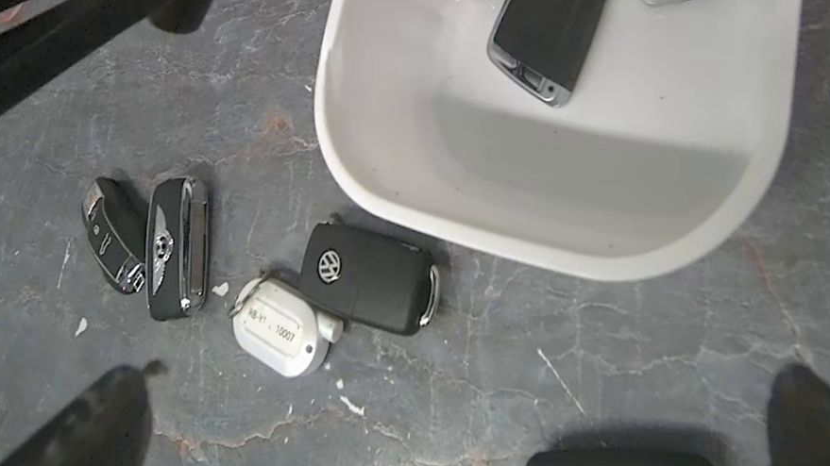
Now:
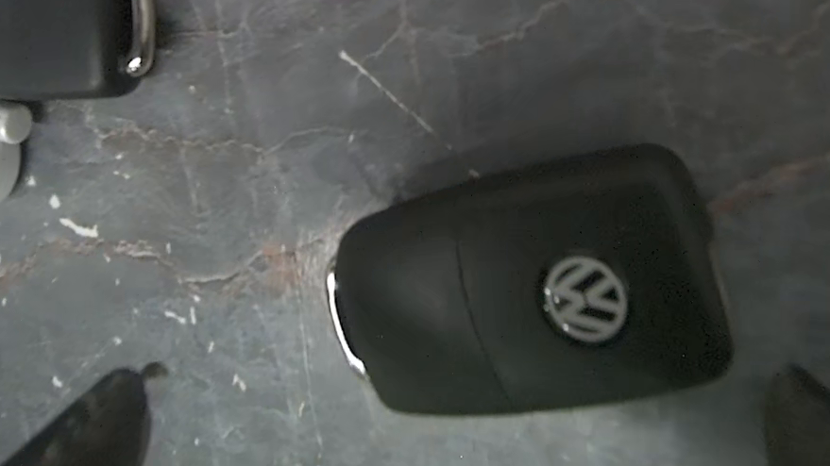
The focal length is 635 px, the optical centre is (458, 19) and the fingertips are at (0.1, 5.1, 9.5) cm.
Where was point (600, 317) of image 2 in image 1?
out of view
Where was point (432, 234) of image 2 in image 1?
out of view
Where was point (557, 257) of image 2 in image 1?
out of view
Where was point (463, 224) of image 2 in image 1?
out of view
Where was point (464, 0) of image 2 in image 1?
[612, 343]
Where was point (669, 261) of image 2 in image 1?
out of view
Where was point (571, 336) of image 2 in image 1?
out of view
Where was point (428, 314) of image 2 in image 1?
out of view
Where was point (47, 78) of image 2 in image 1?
[376, 316]
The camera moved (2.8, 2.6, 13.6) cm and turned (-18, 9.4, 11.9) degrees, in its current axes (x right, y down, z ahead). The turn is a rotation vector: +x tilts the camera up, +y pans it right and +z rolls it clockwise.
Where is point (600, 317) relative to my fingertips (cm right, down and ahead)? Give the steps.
In image 1: out of view, so can't triangulate
Depth ≈ 9.2 cm
Right of the camera ≈ 2.1 cm
Down from the camera ≈ 4.1 cm
From the fingertips = (right, down, depth) - fingertips = (2.1, 4.1, 9.2) - (0.1, 5.1, 9.5) = (2.0, -1.0, -0.3) cm
Is that point where the fingertips would close? maybe
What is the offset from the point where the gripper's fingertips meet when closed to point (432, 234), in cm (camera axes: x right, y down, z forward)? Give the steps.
In image 1: out of view, so can't triangulate
Depth ≈ 10.4 cm
Right of the camera ≈ -0.4 cm
Down from the camera ≈ 3.3 cm
From the fingertips = (right, down, depth) - fingertips = (-0.4, 3.3, 10.4) - (0.1, 5.1, 9.5) = (-0.5, -1.8, 0.9) cm
Is that point where the fingertips would close? no
